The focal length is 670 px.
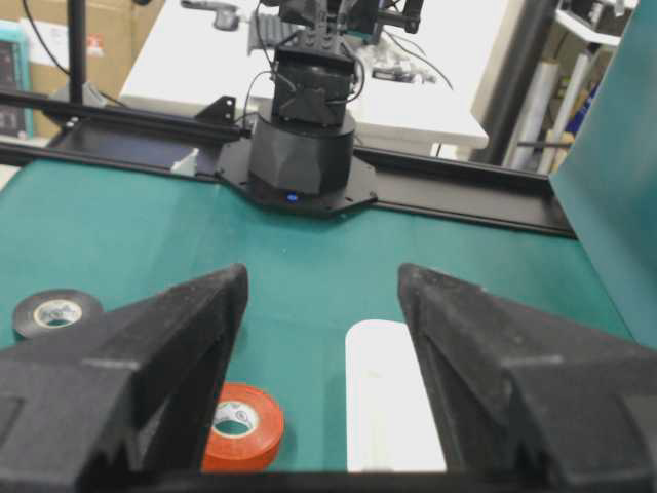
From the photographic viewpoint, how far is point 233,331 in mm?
102

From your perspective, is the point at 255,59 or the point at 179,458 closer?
the point at 179,458

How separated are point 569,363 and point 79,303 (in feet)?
1.788

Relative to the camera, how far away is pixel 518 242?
2.747 ft

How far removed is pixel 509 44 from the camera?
2.280 metres

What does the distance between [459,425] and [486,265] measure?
0.715m

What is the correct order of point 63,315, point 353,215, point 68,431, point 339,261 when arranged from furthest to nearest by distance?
point 353,215, point 339,261, point 63,315, point 68,431

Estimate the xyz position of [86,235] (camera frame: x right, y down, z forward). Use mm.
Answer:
(-242, -21, 679)

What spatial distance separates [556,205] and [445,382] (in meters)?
0.930

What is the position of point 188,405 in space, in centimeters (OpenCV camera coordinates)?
(-1.6, 1.8, 7.9)

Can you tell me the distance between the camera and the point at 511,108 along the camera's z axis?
7.758 ft

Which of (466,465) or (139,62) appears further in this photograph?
(139,62)

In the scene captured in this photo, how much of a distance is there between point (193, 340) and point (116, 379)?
0.090ft

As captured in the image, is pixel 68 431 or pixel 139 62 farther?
pixel 139 62

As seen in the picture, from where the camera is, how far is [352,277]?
0.697 metres

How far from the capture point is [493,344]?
0.260 feet

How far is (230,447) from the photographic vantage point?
0.385 ft

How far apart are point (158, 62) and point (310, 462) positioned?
0.929m

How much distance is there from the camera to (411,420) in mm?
121

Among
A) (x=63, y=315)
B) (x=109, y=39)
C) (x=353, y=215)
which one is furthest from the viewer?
(x=109, y=39)

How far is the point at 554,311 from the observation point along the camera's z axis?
2.332ft

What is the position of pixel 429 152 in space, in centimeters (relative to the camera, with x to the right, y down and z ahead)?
(19.0, -18.8, 120.6)

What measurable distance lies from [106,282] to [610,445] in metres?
0.603
